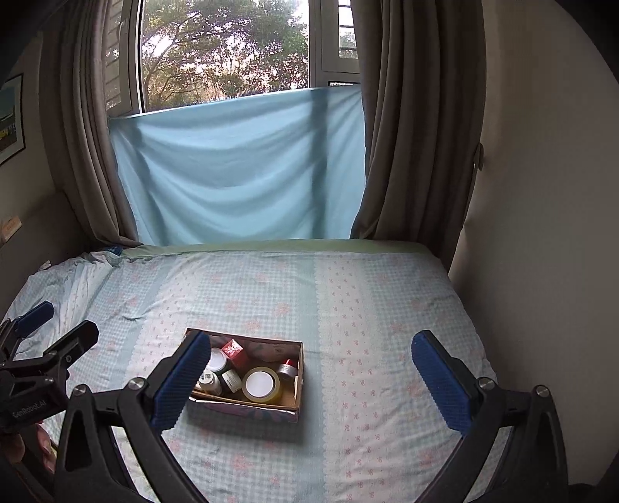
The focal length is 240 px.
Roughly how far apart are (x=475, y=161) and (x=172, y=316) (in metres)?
1.237

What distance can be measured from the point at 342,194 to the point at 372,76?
58.2 centimetres

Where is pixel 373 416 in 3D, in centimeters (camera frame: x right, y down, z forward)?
(15.1, 36.3, 47.1)

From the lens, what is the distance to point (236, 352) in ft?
1.671

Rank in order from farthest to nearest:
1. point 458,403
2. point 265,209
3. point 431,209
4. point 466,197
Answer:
point 265,209 > point 431,209 > point 466,197 > point 458,403

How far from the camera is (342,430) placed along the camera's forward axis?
449mm

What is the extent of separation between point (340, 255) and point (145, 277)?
82.3 centimetres

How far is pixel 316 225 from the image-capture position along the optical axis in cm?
120.2

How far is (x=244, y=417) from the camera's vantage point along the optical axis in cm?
47.2

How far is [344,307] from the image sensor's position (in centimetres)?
72.9

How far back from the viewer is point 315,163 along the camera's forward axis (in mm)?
995

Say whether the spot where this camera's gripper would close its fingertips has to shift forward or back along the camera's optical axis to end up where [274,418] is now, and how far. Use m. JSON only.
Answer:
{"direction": "forward", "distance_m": 0.335}

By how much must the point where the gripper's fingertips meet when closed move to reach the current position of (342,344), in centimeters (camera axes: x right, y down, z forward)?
(9.0, 18.5, 50.1)

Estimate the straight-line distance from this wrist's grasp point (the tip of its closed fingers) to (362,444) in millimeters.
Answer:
485

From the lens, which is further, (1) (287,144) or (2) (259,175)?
(2) (259,175)

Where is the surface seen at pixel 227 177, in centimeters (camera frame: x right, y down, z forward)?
(-38.8, -41.0, 102.1)

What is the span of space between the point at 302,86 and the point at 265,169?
1.372ft

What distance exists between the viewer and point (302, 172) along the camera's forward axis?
40.25 inches

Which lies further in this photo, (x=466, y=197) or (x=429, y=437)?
(x=466, y=197)

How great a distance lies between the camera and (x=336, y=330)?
66.7 cm

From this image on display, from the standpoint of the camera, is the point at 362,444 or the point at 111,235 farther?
the point at 111,235

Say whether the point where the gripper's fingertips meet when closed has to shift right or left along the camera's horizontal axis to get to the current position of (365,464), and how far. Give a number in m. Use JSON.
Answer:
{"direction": "right", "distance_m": 0.121}

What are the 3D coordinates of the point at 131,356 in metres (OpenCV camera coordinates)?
(-0.571, 0.294, 0.559)

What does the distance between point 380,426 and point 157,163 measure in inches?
54.52

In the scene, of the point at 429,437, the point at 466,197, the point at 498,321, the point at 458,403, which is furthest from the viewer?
the point at 466,197

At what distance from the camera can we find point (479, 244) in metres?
0.787

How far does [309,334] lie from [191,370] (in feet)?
1.943
